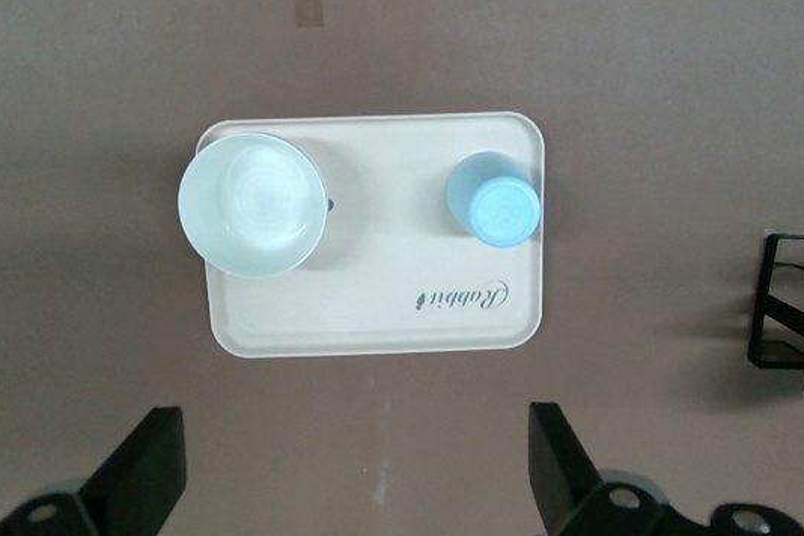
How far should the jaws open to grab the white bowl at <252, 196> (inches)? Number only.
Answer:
4.7
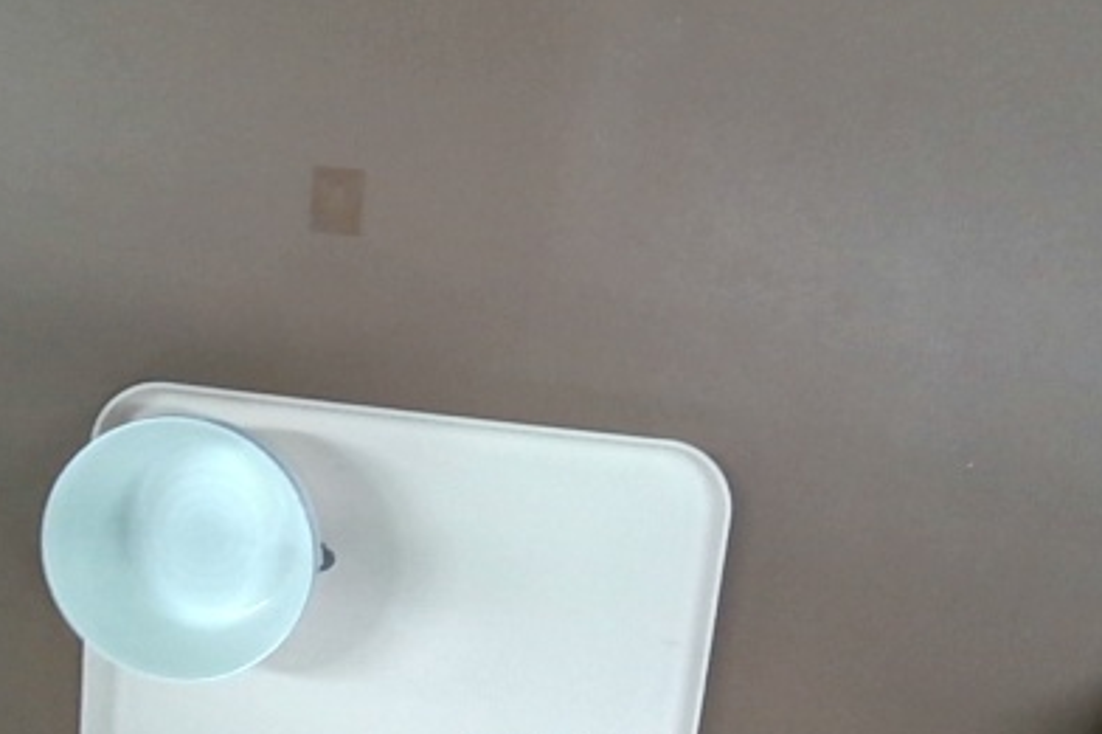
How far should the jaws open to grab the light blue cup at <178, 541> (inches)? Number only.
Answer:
4.7
